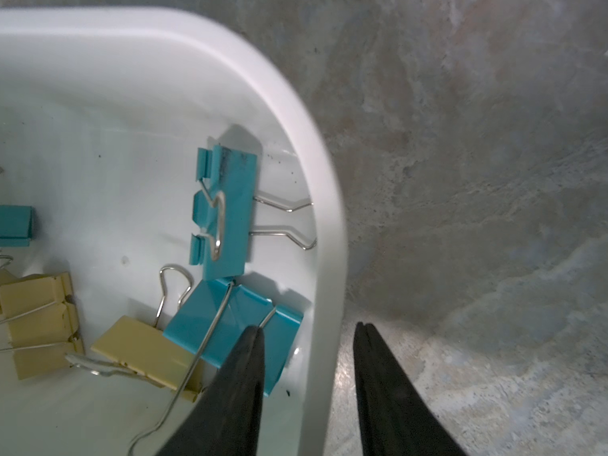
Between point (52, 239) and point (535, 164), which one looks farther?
point (52, 239)

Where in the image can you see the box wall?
[325, 199]

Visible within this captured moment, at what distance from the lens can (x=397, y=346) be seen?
12.1 cm

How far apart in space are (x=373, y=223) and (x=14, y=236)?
0.673 feet

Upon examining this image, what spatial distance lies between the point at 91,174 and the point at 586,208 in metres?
0.237

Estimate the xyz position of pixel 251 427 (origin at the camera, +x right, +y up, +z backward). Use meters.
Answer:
(-0.014, -0.049, -0.070)

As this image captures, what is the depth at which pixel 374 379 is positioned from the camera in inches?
2.54

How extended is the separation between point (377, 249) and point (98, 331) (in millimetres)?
173

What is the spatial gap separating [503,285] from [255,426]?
0.104 metres

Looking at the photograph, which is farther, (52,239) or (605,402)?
(52,239)

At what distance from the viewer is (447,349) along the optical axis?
116 millimetres

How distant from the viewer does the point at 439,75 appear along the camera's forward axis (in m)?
0.112

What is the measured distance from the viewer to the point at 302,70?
123 millimetres

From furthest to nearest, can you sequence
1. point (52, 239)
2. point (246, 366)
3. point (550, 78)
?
point (52, 239)
point (550, 78)
point (246, 366)

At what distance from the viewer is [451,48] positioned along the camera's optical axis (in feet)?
0.363

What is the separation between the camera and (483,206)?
110 mm

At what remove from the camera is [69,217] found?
161 millimetres

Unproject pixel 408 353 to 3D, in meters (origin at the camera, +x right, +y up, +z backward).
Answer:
(0.047, -0.052, -0.120)
